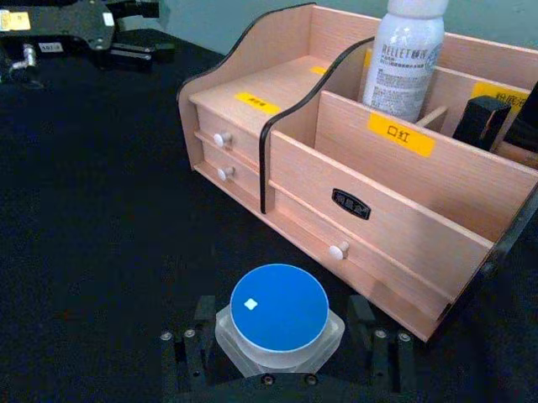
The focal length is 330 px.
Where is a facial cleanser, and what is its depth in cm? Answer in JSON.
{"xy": [408, 54], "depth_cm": 21.4}
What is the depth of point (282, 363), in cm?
16.7
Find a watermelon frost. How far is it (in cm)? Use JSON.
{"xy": [279, 308], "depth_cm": 17.7}
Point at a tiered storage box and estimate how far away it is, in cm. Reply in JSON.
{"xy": [403, 202], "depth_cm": 18.9}
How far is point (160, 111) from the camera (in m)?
0.468
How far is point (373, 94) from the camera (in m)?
0.244
